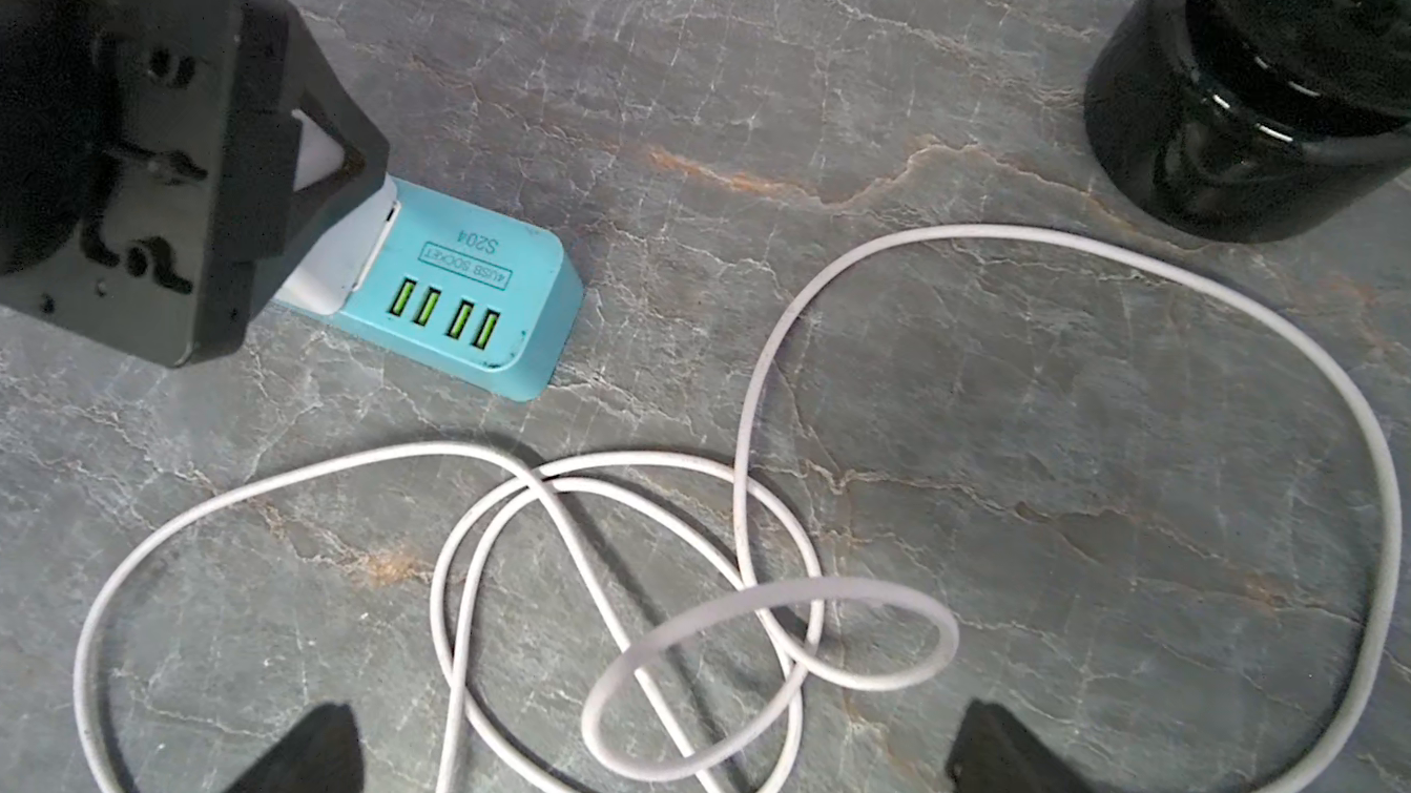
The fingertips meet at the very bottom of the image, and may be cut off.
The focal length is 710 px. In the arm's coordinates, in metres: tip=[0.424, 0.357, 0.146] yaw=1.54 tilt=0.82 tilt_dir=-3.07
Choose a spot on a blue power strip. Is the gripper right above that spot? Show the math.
Blue power strip: at (465, 298)
Where the gripper would land: (691, 687)
Offset right in the image ≈ -0.069 m
Offset up in the image ≈ 0.106 m
Image right, in the arm's axes = (cos(yaw), sin(yaw)) = (cos(1.54), sin(1.54)) = (0.031, 1.000)
Image up, in the arm's axes = (-sin(yaw), cos(yaw)) = (-1.000, 0.031)
Move = offset right × image right + offset up × image up = -0.069 × (0.031, 1.000) + 0.106 × (-1.000, 0.031) = (-0.108, -0.066) m
Target = tip + move = (0.424, 0.357) + (-0.108, -0.066) = (0.316, 0.291) m
Distance to move = √((-0.108)² + (-0.066)²) = 0.127 m
Lined up (within 0.02 m)? 0.127 ≥ 0.02, so no
